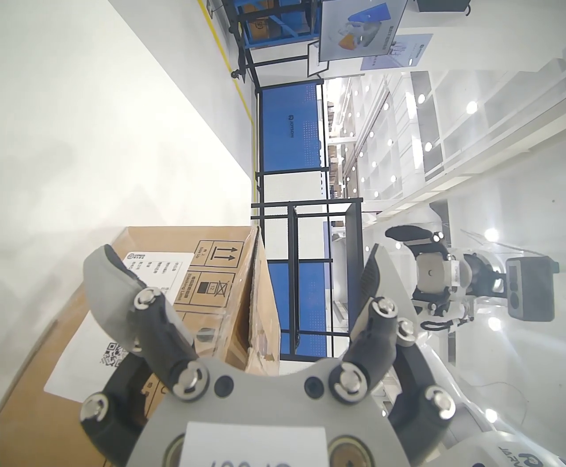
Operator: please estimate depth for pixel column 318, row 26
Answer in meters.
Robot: 2.197 meters
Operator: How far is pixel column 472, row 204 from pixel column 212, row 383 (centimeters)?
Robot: 556.1 centimeters
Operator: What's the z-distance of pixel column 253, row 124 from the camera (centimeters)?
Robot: 322.3 centimeters
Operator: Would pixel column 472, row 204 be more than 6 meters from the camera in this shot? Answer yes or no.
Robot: no
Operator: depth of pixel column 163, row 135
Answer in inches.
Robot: 12.3 inches
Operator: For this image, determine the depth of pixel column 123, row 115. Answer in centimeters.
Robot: 23.7 centimeters
